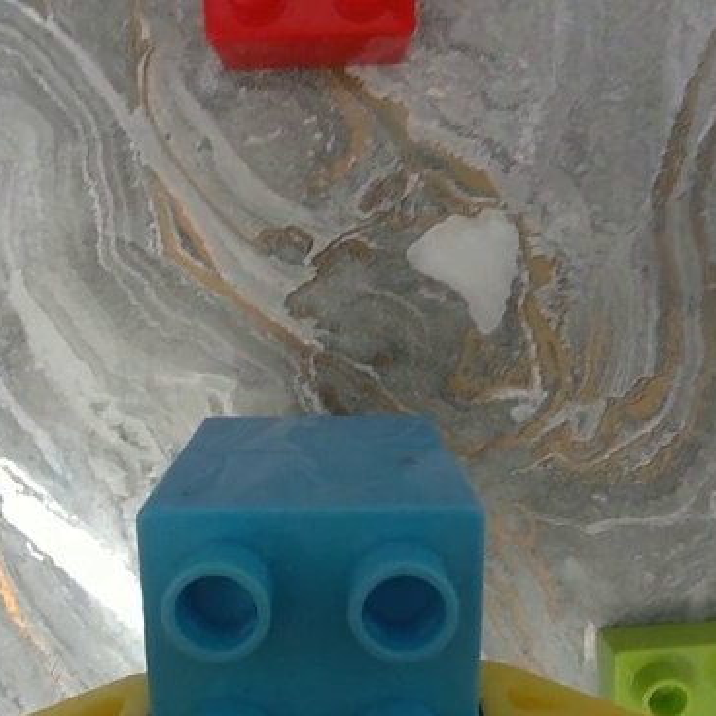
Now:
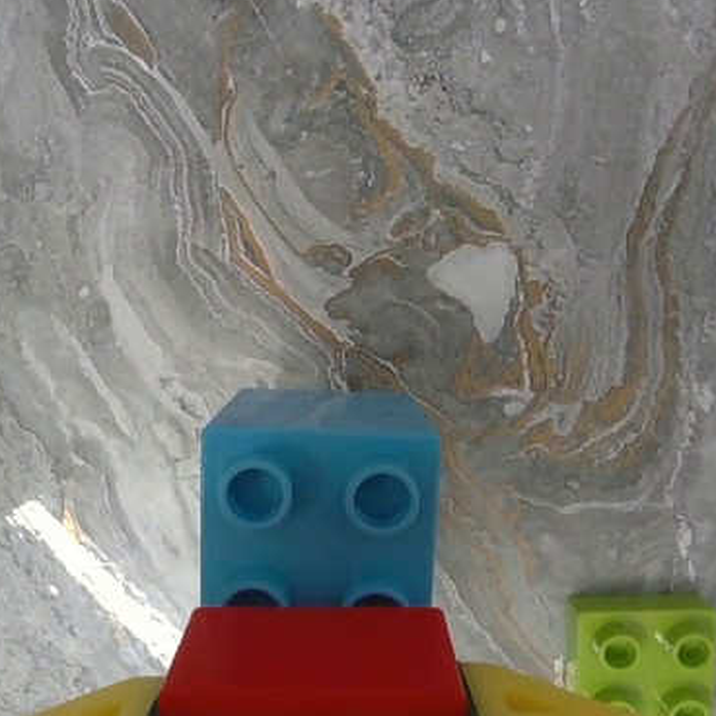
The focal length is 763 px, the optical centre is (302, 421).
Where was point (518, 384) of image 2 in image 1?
[526, 383]
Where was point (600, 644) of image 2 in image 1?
[643, 691]
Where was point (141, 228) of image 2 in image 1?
[51, 222]
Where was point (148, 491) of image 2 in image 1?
[91, 537]
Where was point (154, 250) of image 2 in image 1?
[70, 248]
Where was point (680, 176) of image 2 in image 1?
out of view
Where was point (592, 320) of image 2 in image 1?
[613, 298]
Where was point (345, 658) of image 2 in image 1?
moved
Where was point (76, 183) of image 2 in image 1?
out of view
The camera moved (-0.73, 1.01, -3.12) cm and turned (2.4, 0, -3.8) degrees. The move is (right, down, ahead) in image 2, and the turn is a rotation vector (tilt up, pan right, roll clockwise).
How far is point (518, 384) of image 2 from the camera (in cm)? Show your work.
In image 1: (526, 383)
Lens distortion: small
Corrected for the turn = (526, 383) rotated by (-2.4, 0, 3.8) degrees = (527, 430)
Shift in y = 430 - 384 = 46 px
Pixels from centre = 430 - 421 = 9 px
Depth = (focal length * move down - pixels from centre * move ahead) / shift = (763 * 1.01 - 9 * (-3.12)) / 46 = (770.63 - (-28.08)) / 46 = 798.71 / 46 = 17.4 cm
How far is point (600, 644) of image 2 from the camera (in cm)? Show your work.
In image 1: (643, 691)
Lens distortion: small
Corrected for the turn = (643, 691) rotated by (-2.4, 0, 3.8) degrees = (629, 750)
Shift in y = 750 - 644 = 106 px
Pixels from centre = 750 - 421 = 329 px
Depth = (focal length * move down - pixels from centre * move ahead) / shift = (763 * 1.01 - 329 * (-3.12)) / 106 = (770.63 - (-1026.48)) / 106 = 1797.11 / 106 = 17.0 cm
